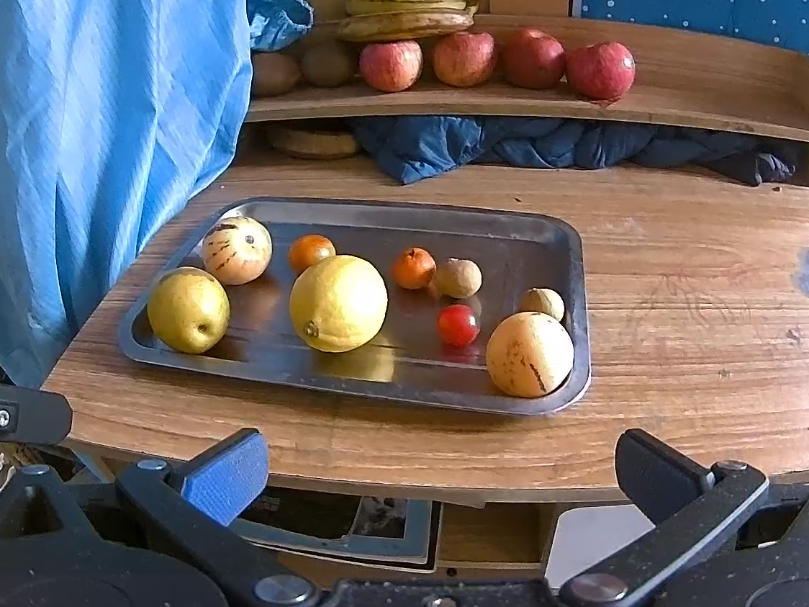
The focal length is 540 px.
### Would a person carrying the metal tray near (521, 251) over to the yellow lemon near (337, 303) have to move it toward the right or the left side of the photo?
Left.

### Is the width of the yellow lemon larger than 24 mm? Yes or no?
Yes.

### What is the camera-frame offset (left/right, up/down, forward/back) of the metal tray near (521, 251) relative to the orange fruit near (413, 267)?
78 mm to the right, 15 mm up, 42 mm forward.

